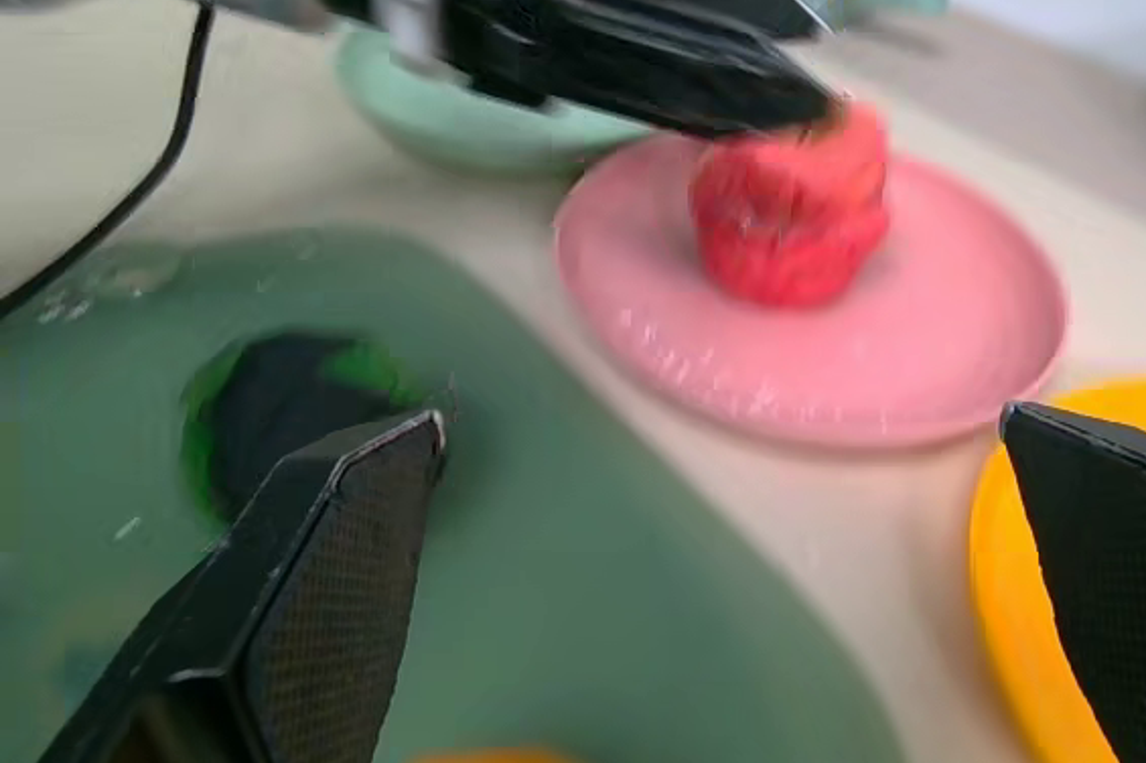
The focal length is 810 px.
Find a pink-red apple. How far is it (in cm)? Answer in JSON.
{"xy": [790, 199], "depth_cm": 27.3}
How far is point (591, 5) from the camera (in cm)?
19.6
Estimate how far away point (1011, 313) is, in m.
0.31
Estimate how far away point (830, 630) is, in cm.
21.5
